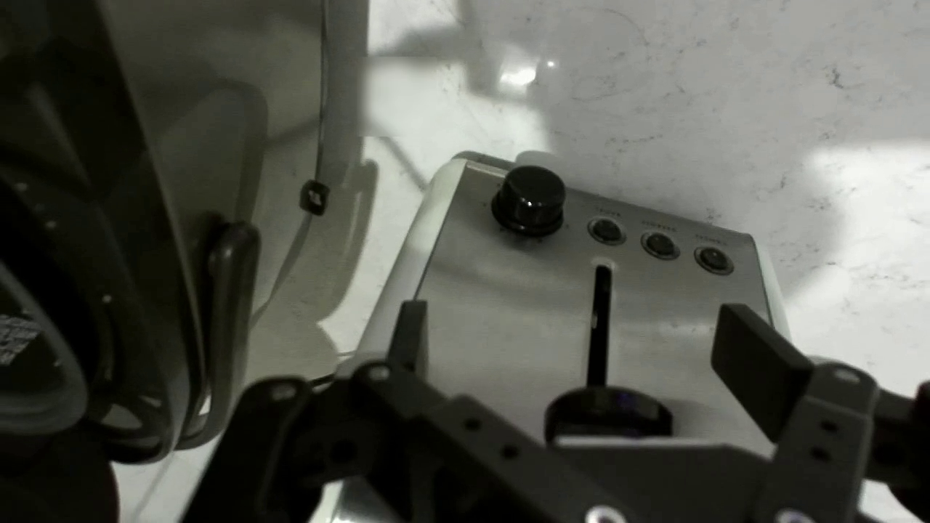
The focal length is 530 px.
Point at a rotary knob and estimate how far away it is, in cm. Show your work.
Pixel: (532, 200)
Endpoints: (523, 234), (534, 165)
Apparent span = √((534 - 523)² + (234 - 165)²) = 70 px
True span ≈ 2.8 cm
Distance = focal length × true span / apparent span = 530 × 2.8 / 70 = 21.2 cm
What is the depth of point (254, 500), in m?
0.080
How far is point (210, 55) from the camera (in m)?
0.130
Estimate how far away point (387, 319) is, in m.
0.176
